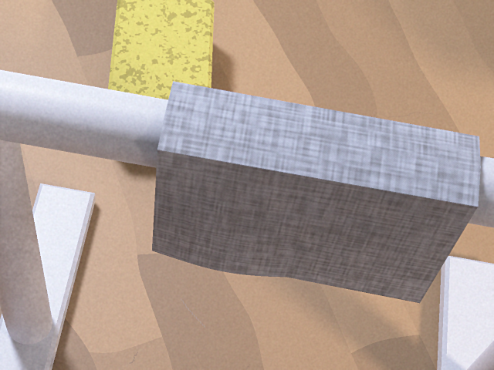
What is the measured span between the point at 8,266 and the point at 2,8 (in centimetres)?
24.6

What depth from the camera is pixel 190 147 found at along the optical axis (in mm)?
294

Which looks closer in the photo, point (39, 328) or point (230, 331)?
point (39, 328)

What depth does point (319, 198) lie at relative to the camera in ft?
0.994

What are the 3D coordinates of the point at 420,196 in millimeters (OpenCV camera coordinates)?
(54, 3, 294)

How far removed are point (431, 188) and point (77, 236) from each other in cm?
25.3

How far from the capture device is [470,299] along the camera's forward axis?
1.661 feet

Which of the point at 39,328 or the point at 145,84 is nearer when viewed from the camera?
the point at 39,328

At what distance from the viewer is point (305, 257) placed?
33.6cm

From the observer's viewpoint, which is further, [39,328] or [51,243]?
[51,243]

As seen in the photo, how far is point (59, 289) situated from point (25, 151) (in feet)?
0.307

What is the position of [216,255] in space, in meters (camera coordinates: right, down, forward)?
(-0.011, 0.025, 0.340)

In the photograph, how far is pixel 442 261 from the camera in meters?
0.325

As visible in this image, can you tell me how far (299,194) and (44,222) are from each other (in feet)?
0.772

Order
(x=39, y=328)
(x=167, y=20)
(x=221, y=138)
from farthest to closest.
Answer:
(x=167, y=20) > (x=39, y=328) > (x=221, y=138)

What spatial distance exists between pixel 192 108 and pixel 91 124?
3.2 cm

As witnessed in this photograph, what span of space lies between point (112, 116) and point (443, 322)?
26.6 cm

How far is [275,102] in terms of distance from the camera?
0.306m

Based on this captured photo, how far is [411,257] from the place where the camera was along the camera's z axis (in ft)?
1.067

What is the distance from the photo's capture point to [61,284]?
19.12 inches

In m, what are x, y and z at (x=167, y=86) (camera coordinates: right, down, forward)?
(-0.043, -0.054, 0.522)

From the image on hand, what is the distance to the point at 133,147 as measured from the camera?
0.300 metres

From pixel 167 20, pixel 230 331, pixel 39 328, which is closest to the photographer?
pixel 39 328
